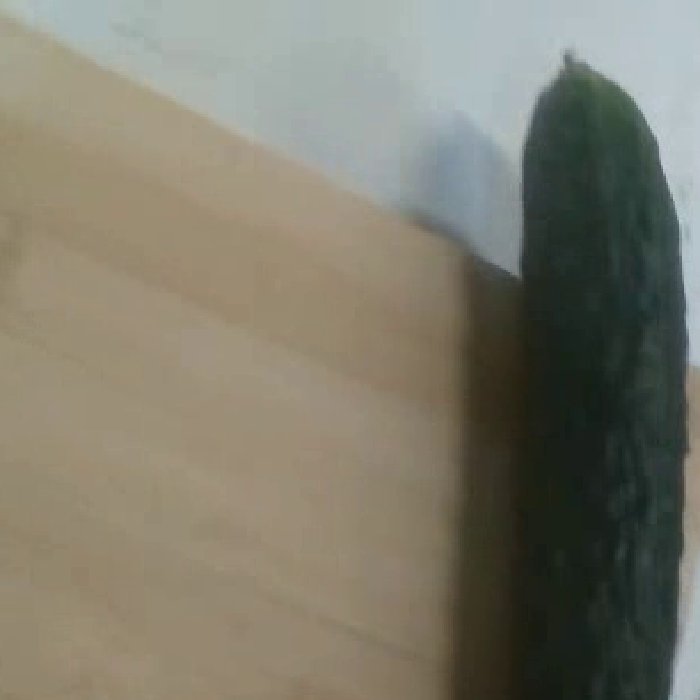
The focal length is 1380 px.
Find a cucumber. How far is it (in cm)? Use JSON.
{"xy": [600, 508], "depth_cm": 29.4}
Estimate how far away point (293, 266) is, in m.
0.318
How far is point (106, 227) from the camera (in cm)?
30.2
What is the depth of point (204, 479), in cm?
29.7
